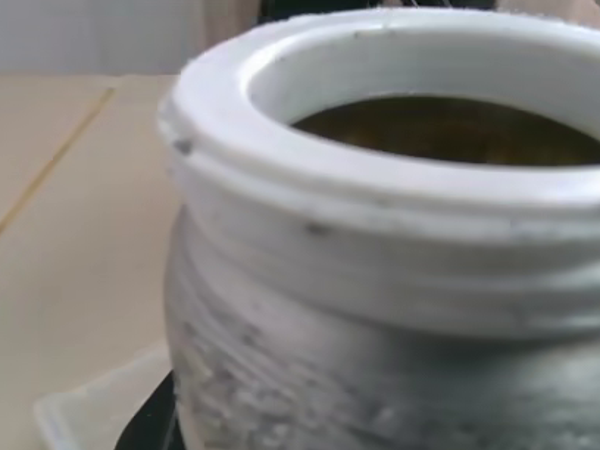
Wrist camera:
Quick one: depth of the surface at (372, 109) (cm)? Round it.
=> 7 cm
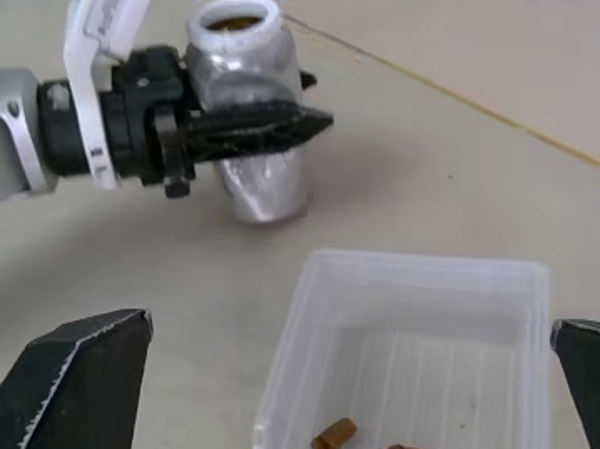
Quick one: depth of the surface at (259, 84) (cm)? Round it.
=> 31 cm
